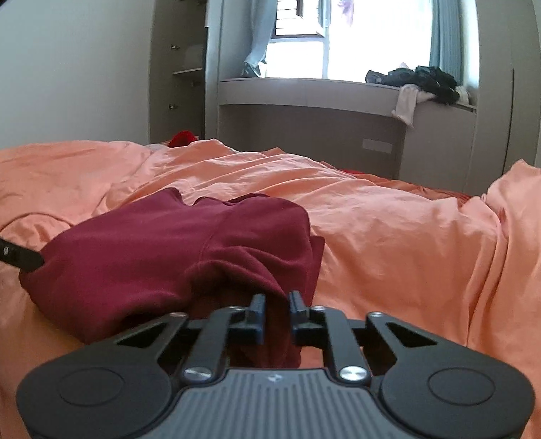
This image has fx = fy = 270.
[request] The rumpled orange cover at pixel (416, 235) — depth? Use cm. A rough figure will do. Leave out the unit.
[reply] 29
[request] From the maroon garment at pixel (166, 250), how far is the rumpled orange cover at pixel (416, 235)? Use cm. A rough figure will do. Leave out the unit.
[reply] 27
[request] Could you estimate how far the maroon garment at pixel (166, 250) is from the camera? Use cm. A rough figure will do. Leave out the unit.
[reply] 18
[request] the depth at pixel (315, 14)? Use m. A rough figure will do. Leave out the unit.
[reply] 1.66
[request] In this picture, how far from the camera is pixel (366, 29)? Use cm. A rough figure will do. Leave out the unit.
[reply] 188
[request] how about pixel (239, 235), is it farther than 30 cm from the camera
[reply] No.
